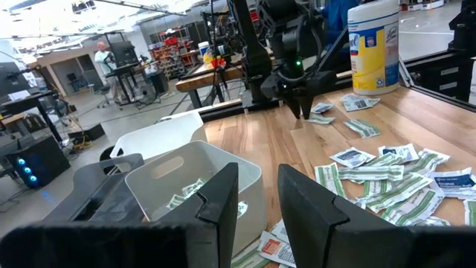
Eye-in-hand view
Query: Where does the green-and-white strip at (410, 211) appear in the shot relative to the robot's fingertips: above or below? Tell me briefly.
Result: In the shot, the green-and-white strip at (410, 211) is below the robot's fingertips.
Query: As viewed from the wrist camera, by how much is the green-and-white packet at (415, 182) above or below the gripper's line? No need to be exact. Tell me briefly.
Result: Moving 10 centimeters down aligns it.
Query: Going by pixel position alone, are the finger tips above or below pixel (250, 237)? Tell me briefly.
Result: In the photo, the finger tips are above pixel (250, 237).
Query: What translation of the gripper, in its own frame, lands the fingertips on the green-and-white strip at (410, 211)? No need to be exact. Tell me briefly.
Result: 18 centimeters to the right, 11 centimeters down and 12 centimeters forward from the fingertips.
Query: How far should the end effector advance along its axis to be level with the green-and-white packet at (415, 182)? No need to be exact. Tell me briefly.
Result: About 16 centimeters along the axis.
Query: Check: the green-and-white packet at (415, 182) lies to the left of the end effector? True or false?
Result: false
